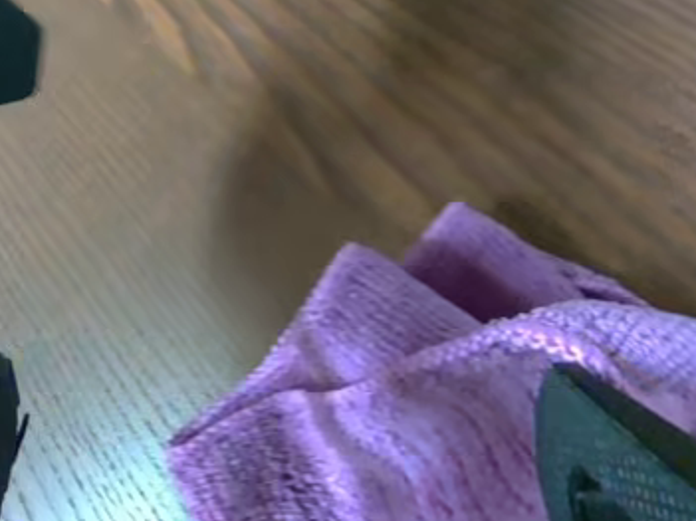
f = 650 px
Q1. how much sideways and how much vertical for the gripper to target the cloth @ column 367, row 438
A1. Right: 0.8 inches / down: 1.6 inches.

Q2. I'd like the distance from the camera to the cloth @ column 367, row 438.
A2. Roughly 5.6 inches.

